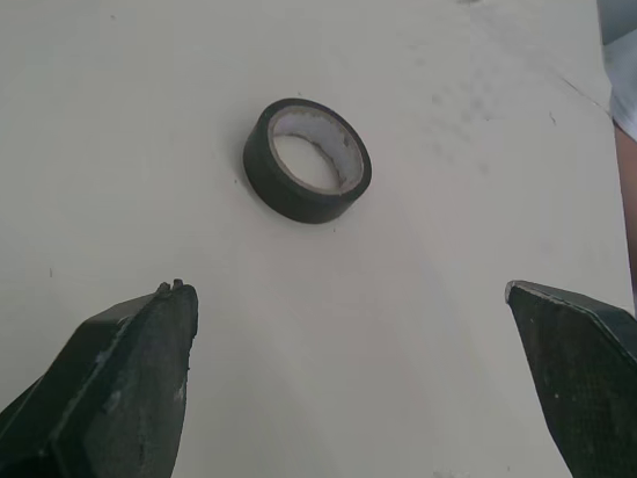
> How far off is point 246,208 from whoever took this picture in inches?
Somewhere near 6.4 in.
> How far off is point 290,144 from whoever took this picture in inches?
Somewhere near 7.2 in.
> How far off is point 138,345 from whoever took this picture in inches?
Somewhere near 2.7 in.
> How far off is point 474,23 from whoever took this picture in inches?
Somewhere near 12.4 in.
